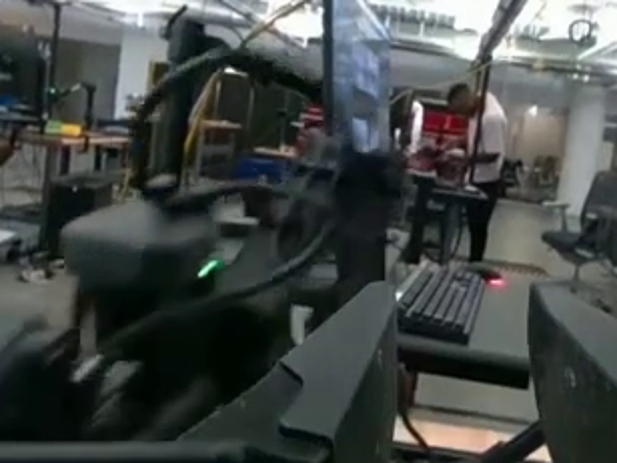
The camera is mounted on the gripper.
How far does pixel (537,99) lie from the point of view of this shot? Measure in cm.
493.7

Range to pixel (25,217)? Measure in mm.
4817

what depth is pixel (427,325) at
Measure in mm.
1072

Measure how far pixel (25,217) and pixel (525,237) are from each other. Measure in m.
3.645

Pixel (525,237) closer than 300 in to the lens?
Yep

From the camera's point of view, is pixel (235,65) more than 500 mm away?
Yep

